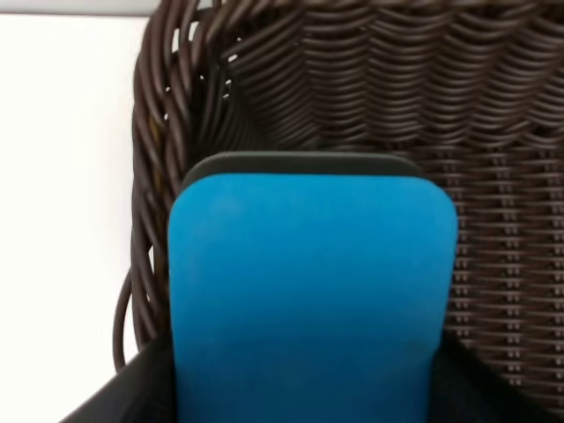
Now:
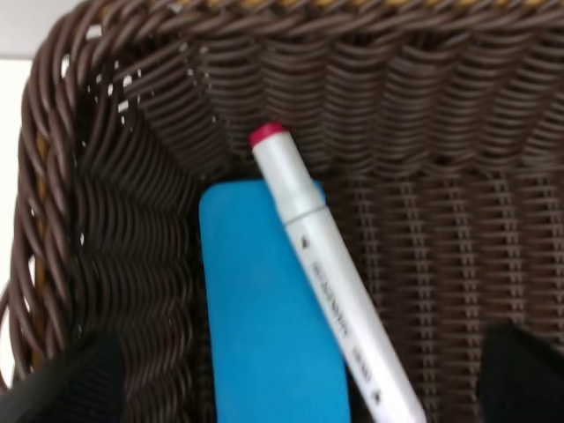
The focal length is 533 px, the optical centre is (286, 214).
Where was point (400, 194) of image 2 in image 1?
[492, 165]
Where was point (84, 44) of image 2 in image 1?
[196, 18]
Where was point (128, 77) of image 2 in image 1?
[233, 54]
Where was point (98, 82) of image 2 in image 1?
[208, 61]
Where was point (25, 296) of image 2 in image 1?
[147, 288]
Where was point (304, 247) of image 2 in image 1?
moved
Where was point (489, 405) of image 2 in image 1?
on the gripper
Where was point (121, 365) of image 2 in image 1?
on the gripper
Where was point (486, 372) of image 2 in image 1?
on the gripper
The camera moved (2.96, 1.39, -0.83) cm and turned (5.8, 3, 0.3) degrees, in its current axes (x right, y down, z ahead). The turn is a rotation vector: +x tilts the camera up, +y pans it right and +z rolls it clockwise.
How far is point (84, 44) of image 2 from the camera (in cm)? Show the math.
Same point in image 1: (196, 18)
Lens distortion: small
Corrected for the turn = (196, 18) rotated by (-5.8, -3, -0.3) degrees = (169, 76)
Parallax in x = 169 - 84 = 85 px
Pixels from centre = 169 - 286 = -117 px
Depth = (focal length * move right - pixels from centre * move ahead) / parallax = (533 * 2.96 - (-117) * (-0.83)) / 85 = (1577.68 - 97.11) / 85 = 1480.57 / 85 = 17.4 cm
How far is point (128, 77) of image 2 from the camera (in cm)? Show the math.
Same point in image 1: (233, 54)
Lens distortion: small
Corrected for the turn = (233, 54) rotated by (-5.8, -3, -0.3) degrees = (206, 111)
Parallax in x = 206 - 128 = 78 px
Pixels from centre = 206 - 286 = -80 px
Depth = (focal length * move right - pixels from centre * move ahead) / parallax = (533 * 2.96 - (-80) * (-0.83)) / 78 = (1577.68 - 66.4) / 78 = 1511.28 / 78 = 19.4 cm
